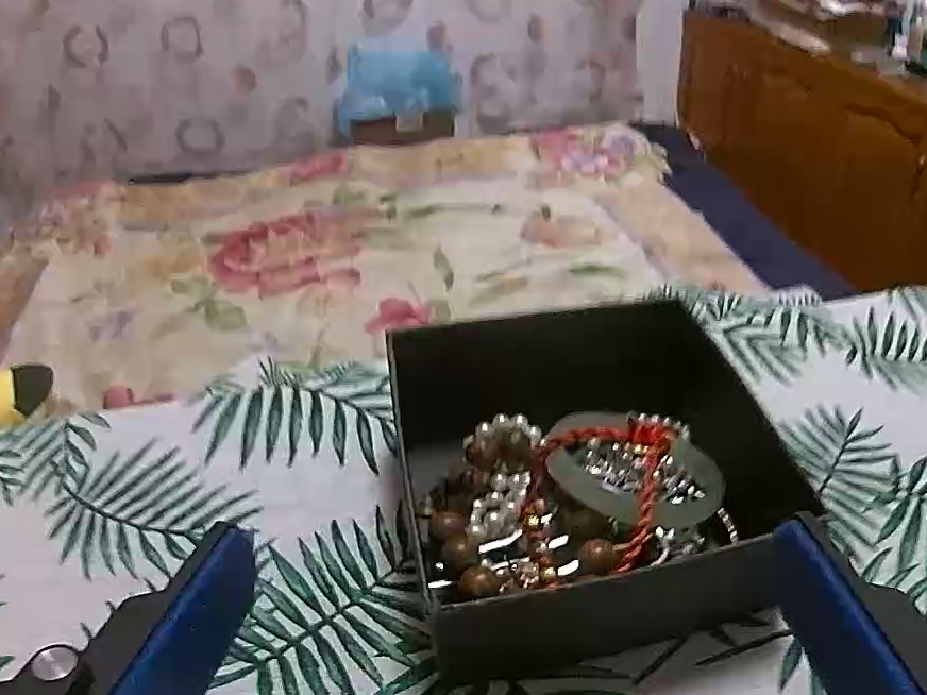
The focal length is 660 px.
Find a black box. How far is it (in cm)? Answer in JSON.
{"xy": [642, 354], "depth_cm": 28.5}
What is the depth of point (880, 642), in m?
0.072
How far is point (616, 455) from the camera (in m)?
0.227
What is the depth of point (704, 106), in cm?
203.6
